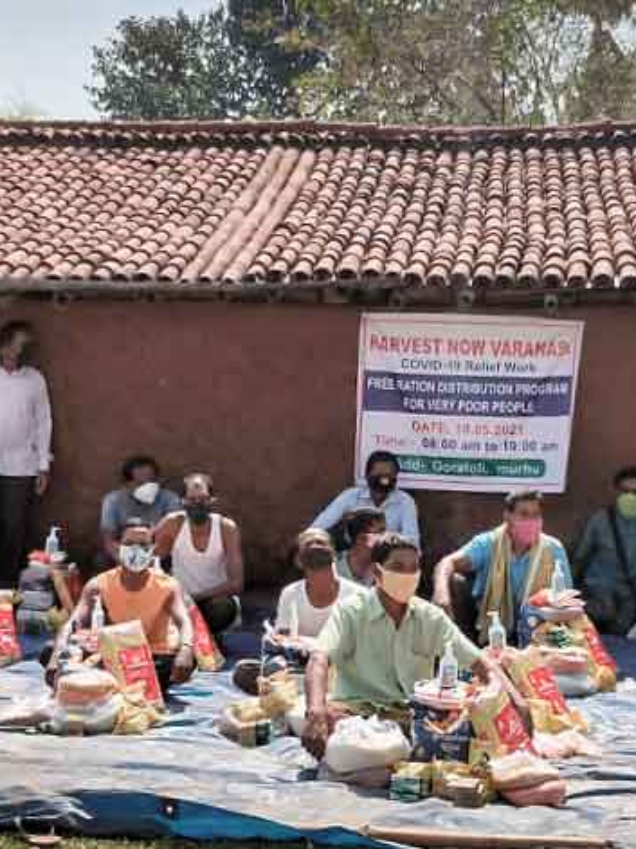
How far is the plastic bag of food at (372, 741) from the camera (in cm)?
599.6
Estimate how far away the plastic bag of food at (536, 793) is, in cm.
582.8
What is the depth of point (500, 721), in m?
5.957
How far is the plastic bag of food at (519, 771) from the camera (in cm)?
582.8
